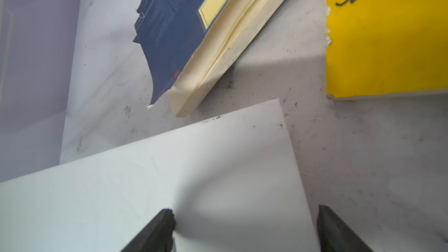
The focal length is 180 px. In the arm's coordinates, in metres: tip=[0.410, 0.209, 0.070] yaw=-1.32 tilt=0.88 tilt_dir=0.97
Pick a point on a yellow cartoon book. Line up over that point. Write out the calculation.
Yellow cartoon book: pixel (417, 19)
Spot straight below the gripper: (240, 217)
Error right in the picture ≈ 0.078 m
Error up in the picture ≈ 0.086 m
Picture right, in the arm's axes = (cos(yaw), sin(yaw)) = (cos(-1.32), sin(-1.32)) = (0.248, -0.969)
Picture up, in the arm's axes = (-sin(yaw), cos(yaw)) = (0.969, 0.248)
Move = error right × picture right + error up × picture up = 0.078 × (0.248, -0.969) + 0.086 × (0.969, 0.248) = (0.103, -0.054) m
Target = tip + move = (0.410, 0.209) + (0.103, -0.054) = (0.513, 0.155) m
Length of the move = √(0.103² + (-0.054)²) = 0.116 m
Lined up before moving (within 0.02 m)? 0.116 ≥ 0.02, so no
